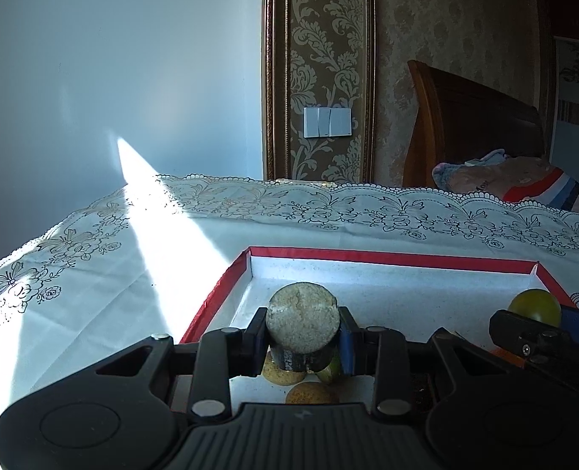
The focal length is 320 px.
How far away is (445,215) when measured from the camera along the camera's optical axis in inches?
18.57

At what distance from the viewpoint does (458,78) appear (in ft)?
3.87

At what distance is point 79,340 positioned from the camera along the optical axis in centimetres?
22.0

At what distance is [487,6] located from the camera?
1.20 metres

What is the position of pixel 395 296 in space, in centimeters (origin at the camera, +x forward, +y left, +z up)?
(28.1, -9.9, -5.7)

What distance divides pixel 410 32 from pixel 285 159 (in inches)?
30.36

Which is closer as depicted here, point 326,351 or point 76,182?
point 326,351

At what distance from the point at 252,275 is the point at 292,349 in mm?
192

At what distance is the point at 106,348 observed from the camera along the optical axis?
21.5 cm

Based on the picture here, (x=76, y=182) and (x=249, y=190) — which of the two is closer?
(x=249, y=190)

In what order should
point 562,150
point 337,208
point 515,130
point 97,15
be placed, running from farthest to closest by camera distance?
point 562,150 > point 515,130 > point 97,15 > point 337,208

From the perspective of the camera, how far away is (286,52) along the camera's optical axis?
2.463 feet

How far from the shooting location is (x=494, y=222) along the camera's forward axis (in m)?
0.45

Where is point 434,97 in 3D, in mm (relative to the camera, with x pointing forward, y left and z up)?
(1046, -554, 536)

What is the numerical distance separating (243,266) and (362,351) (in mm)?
203

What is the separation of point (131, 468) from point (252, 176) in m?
0.87

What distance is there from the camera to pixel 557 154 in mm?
2393

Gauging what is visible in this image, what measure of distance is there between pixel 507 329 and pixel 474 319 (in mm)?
138

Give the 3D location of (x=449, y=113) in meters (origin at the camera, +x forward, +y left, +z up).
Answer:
(1.103, -0.645, 0.496)

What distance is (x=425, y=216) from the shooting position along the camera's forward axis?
465 millimetres

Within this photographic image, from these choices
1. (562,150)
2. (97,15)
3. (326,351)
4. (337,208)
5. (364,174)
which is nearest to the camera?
(326,351)

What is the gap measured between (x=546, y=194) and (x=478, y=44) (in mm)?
869
